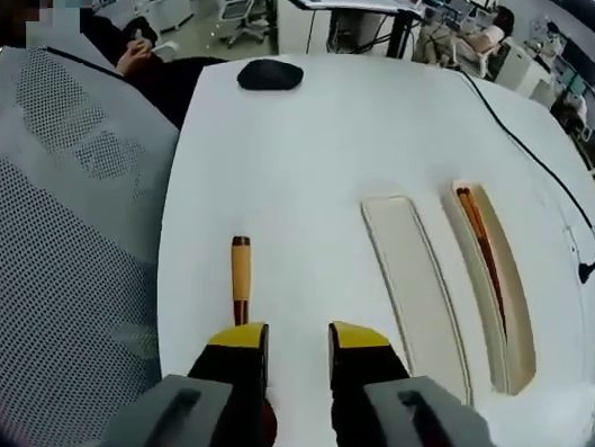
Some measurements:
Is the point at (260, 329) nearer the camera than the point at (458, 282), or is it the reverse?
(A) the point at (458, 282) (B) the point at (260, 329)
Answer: (B)
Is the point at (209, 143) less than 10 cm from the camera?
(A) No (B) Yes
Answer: (A)
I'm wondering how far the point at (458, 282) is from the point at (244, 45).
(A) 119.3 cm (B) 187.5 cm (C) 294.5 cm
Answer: (C)
